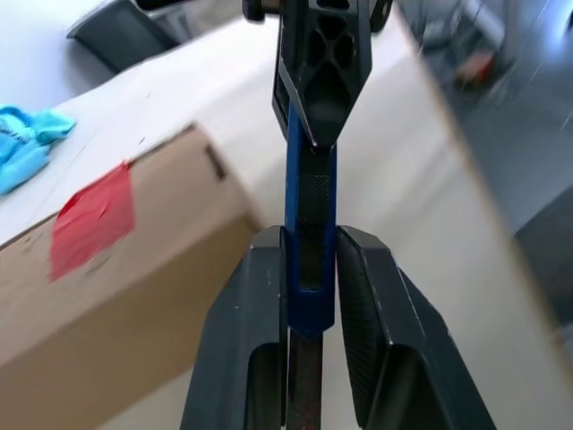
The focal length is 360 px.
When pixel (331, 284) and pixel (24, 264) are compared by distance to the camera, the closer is pixel (331, 284).
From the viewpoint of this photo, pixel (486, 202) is 17.9 cm away.
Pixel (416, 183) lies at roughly 21.0 cm from the camera.
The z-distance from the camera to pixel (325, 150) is 9.8 cm.
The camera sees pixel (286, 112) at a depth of 11.7 cm.
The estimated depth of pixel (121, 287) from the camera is 13.1 cm.
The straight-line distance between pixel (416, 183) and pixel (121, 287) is 16.7 cm.
